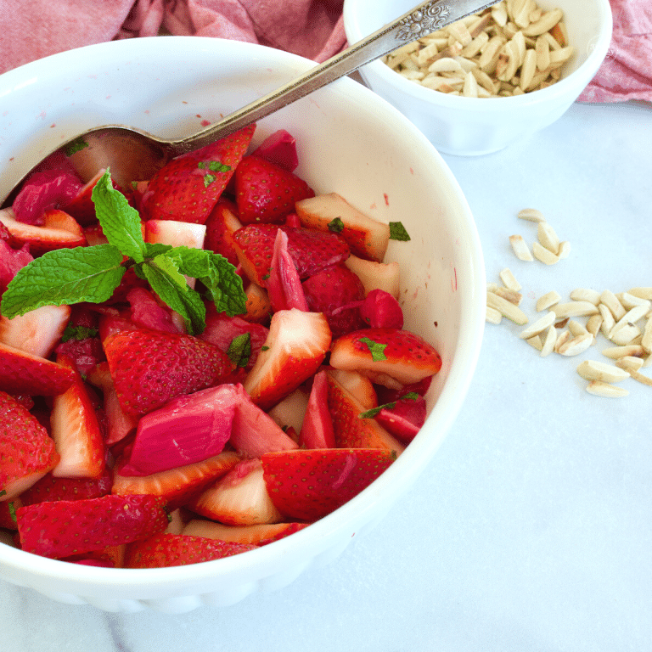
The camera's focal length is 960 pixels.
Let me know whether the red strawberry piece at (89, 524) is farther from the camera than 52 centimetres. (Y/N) N
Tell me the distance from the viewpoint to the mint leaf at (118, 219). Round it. 28 centimetres
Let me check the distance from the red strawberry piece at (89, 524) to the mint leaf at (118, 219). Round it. 9 centimetres
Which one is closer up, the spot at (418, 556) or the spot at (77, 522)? The spot at (77, 522)
